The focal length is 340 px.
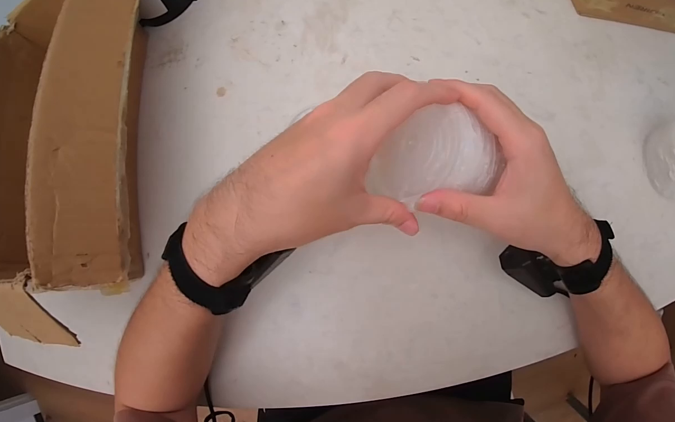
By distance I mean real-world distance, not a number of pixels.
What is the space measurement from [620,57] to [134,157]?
0.649m

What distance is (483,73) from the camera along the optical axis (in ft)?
1.090

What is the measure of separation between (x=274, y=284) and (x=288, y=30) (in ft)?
0.924

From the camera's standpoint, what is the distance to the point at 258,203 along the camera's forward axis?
0.185m

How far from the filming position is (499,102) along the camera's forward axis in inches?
8.05

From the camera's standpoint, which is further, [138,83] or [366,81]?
[138,83]

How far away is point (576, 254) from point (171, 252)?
287 mm

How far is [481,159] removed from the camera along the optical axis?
0.222 m

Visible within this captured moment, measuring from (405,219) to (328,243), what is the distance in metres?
0.113

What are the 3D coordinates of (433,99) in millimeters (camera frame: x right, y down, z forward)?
(57, -68, 195)

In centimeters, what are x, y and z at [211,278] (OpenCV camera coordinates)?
(-7.6, 4.0, 19.4)

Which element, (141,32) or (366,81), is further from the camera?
(141,32)

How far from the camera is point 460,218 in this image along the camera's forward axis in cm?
21.7

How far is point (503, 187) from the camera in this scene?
0.696 feet

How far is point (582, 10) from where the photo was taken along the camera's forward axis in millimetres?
318

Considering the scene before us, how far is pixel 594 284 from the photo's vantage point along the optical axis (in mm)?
219

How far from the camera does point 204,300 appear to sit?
0.207m

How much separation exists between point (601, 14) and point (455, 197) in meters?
0.399

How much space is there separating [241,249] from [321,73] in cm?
23.7

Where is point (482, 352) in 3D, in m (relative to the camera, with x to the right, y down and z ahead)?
(0.143, 0.148, 0.307)
